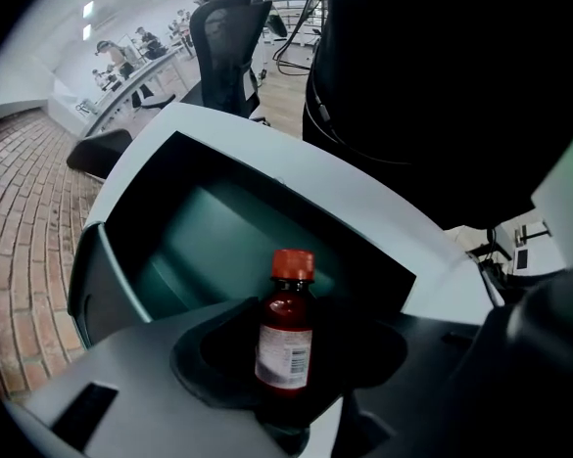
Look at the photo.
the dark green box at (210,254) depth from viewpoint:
16 cm.
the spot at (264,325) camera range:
8 cm.
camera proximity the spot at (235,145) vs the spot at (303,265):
The spot at (303,265).
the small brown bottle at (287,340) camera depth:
8 cm.
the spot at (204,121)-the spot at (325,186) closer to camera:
The spot at (325,186).
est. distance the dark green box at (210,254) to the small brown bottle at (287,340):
12 cm.
